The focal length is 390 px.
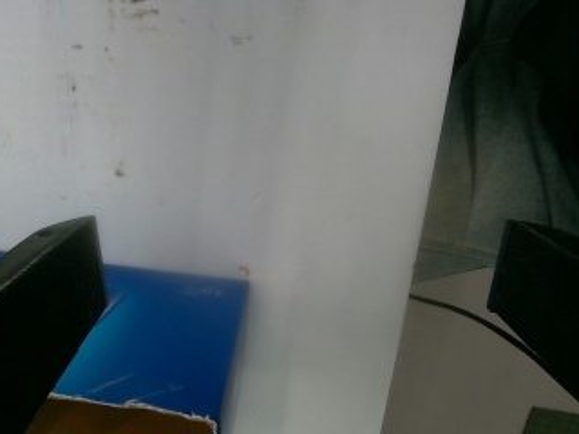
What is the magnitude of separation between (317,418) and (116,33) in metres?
0.396

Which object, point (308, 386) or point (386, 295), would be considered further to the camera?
point (308, 386)

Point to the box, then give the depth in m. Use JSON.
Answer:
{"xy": [172, 333], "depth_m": 0.261}

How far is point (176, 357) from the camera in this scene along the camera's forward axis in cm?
23.8

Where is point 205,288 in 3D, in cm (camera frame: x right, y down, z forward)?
(-7.2, 6.1, 33.0)

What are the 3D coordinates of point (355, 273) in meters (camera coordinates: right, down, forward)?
(0.057, 0.050, 0.352)

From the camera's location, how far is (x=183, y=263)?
1.145ft

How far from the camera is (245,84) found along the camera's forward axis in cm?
30.6

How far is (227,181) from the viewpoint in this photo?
328 millimetres

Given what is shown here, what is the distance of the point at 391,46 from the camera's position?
299mm

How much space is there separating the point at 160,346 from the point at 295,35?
24.2 centimetres

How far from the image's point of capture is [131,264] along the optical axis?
1.144ft

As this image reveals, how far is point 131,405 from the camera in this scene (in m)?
0.196

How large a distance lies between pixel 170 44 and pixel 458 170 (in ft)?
1.034

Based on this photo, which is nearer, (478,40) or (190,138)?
(190,138)

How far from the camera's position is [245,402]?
0.391 m

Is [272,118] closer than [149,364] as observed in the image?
No

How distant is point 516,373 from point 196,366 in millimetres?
1230
